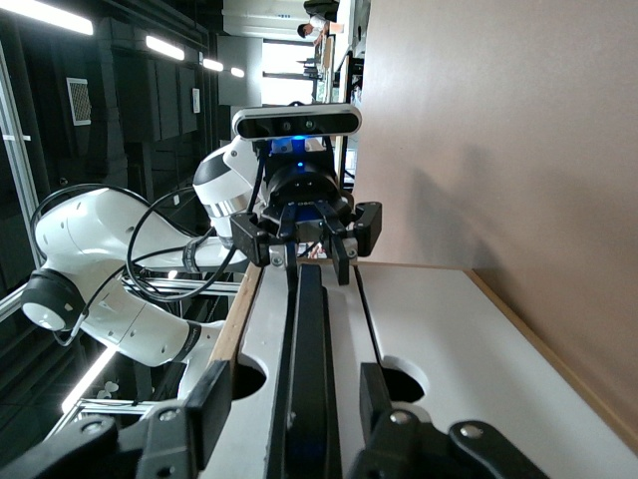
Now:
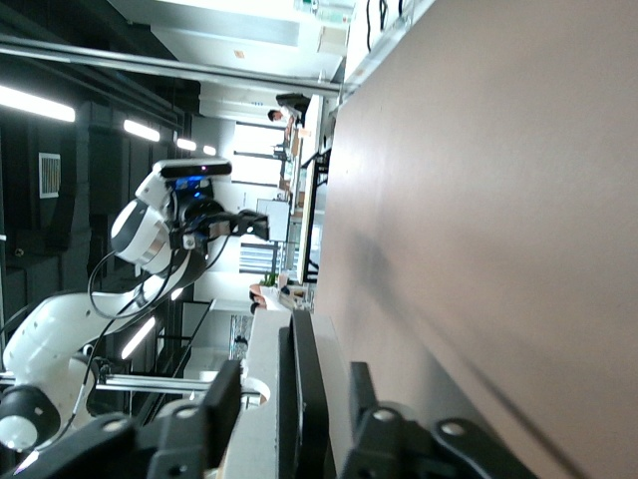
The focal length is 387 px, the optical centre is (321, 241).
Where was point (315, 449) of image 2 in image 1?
moved
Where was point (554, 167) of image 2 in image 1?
out of view
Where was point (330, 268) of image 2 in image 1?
[369, 152]
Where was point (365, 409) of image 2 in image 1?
on the gripper
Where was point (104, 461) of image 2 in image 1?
on the gripper
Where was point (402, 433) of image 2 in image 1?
on the gripper
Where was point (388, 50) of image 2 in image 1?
out of view
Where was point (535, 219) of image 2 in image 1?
out of view
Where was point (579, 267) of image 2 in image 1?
out of view
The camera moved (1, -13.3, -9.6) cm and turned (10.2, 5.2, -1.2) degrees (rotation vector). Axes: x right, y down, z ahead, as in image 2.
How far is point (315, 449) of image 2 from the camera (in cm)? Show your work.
In image 1: it moved, so can't triangulate
Depth ≈ 13.3 cm
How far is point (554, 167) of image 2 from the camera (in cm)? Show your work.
In image 1: out of view, so can't triangulate
Depth ≈ 24.4 cm
